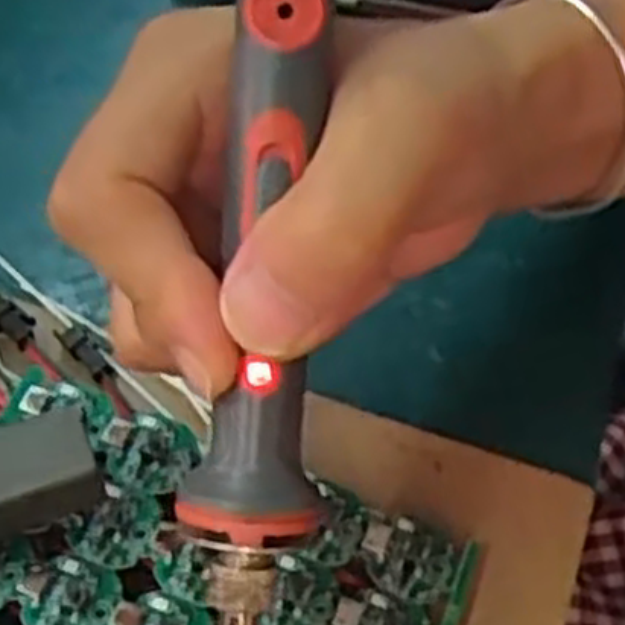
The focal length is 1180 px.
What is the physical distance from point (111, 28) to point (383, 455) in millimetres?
205

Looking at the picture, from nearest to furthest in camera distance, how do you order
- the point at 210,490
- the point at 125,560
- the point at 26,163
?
1. the point at 210,490
2. the point at 125,560
3. the point at 26,163

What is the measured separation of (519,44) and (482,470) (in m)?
0.11

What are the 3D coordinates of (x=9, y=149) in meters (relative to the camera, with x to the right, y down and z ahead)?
(-0.103, -0.055, 0.397)

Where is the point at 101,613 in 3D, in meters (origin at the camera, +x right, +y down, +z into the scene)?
(-0.047, 0.067, 0.258)

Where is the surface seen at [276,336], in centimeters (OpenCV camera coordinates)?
(-0.6, 0.4, 20.7)

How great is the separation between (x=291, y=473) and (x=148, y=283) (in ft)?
0.14

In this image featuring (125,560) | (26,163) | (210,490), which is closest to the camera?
(210,490)

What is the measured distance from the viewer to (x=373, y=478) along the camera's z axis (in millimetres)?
302

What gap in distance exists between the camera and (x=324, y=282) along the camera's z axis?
203mm

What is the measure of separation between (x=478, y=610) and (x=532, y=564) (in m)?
0.02

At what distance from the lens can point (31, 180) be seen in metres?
0.38

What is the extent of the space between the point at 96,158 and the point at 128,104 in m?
0.01

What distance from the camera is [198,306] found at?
0.21 meters

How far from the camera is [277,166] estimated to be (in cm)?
21.4

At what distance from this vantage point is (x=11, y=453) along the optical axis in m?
0.26

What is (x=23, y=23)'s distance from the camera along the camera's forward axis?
431 mm

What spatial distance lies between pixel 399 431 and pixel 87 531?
8.8cm

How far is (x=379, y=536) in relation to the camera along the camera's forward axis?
0.28 metres

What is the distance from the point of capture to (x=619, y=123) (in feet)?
0.97

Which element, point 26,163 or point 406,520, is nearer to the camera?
point 406,520

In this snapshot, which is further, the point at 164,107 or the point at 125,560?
the point at 125,560
